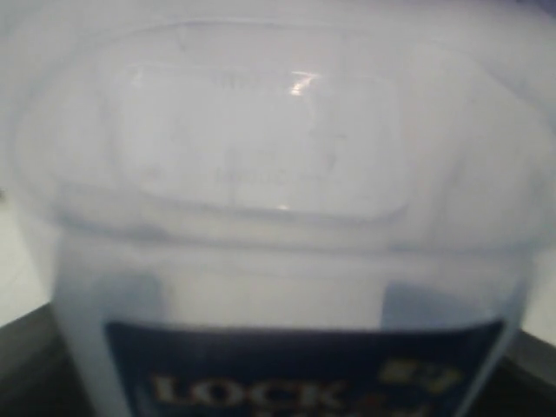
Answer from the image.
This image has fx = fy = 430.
Estimate the camera's range to the point at <17, 301>.
[A] 116 millimetres [B] 185 millimetres
[B] 185 millimetres
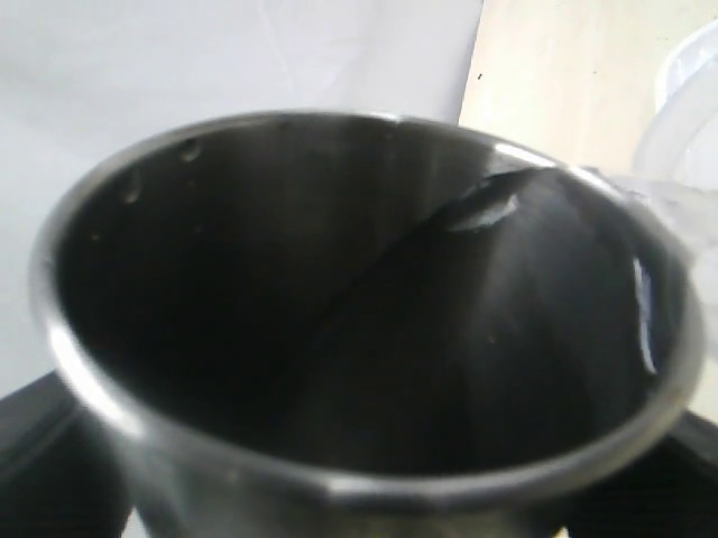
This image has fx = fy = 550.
Estimate the camera's range to the point at <626, 135>.
[A] 374 millimetres [B] 558 millimetres [C] 832 millimetres
[A] 374 millimetres
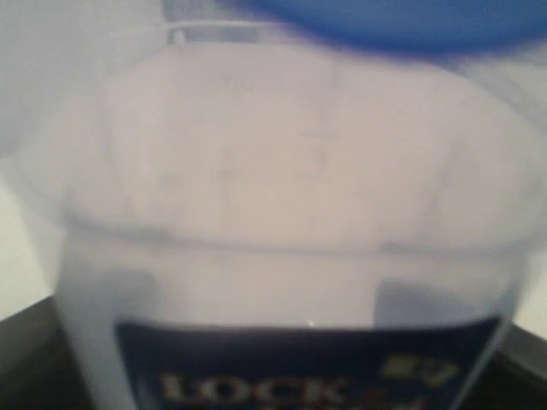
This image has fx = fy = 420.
Estimate the camera's range to the point at <529, 318>.
[A] 218 millimetres [B] 133 millimetres [C] 81 millimetres
[A] 218 millimetres
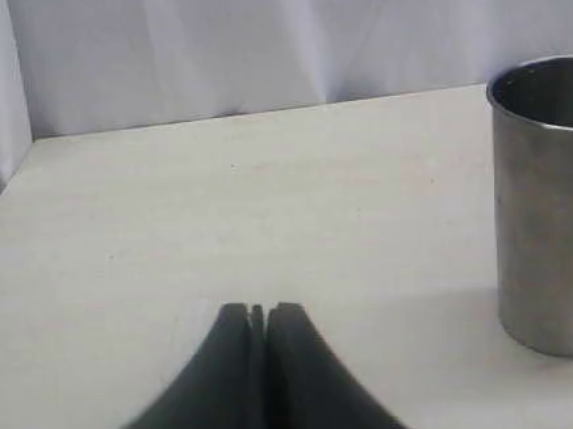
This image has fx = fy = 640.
Estimate the camera's range to the point at <147, 15>.
[A] 638 millimetres [B] 1079 millimetres [C] 1826 millimetres [D] 3091 millimetres
[A] 638 millimetres
